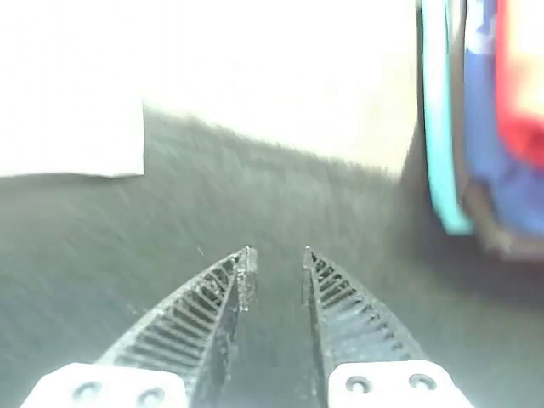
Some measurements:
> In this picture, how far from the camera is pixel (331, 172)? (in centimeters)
20.9 cm.
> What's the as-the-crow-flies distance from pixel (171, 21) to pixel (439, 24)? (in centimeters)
14.3 cm.
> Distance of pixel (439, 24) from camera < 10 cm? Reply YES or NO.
NO.
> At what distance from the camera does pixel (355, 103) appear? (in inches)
8.4 in.
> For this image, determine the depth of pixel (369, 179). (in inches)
8.3 in.
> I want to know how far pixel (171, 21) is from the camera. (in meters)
0.208 m.
